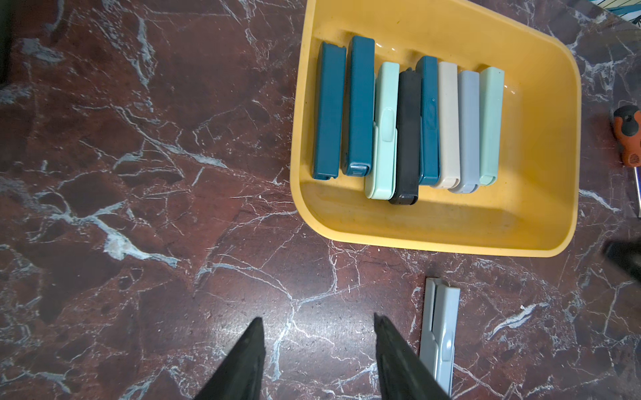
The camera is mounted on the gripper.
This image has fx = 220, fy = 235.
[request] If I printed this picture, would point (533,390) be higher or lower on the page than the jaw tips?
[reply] lower
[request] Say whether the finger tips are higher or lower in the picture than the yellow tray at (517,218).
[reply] lower
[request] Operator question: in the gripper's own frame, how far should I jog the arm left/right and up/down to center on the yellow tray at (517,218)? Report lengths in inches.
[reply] 11.3 inches right; 3.2 inches down
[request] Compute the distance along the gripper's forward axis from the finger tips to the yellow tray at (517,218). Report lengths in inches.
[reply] 8.4 inches
